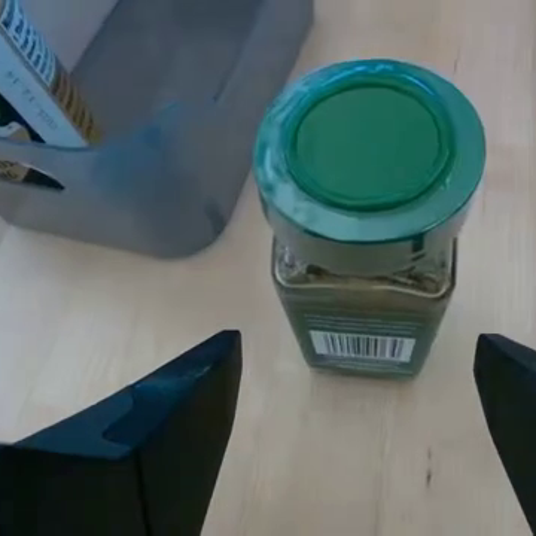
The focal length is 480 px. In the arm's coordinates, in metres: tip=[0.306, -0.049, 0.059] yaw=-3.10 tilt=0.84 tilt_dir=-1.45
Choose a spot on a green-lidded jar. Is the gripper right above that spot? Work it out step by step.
Green-lidded jar: at (369, 163)
Spot straight below the gripper: (349, 419)
Offset right in the picture ≈ 0.005 m
Offset up in the picture ≈ 0.023 m
Picture right, in the arm's axes = (cos(yaw), sin(yaw)) = (cos(-3.10), sin(-3.10)) = (-0.999, -0.042)
Picture up, in the arm's axes = (-sin(yaw), cos(yaw)) = (0.042, -0.999)
Move = offset right · picture right + offset up · picture up = 0.005 · (-0.999, -0.042) + 0.023 · (0.042, -0.999) = (-0.004, -0.023) m
Target = tip + move = (0.306, -0.049) + (-0.004, -0.023) = (0.302, -0.072) m
Distance to move = √((-0.004)² + (-0.023)²) = 0.023 m
Lined up (within 0.02 m)? 0.023 ≥ 0.02, so no
